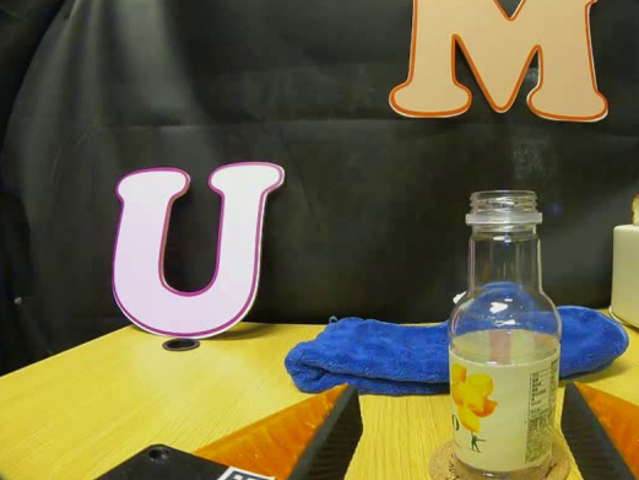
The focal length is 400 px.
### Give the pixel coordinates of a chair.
no chair in view

### Need depth of pixel (503, 303) from the camera. [centimetres]
15.8

### Point to a blue towel, then give the depth in centimetres.
(416, 354), 36.2 cm

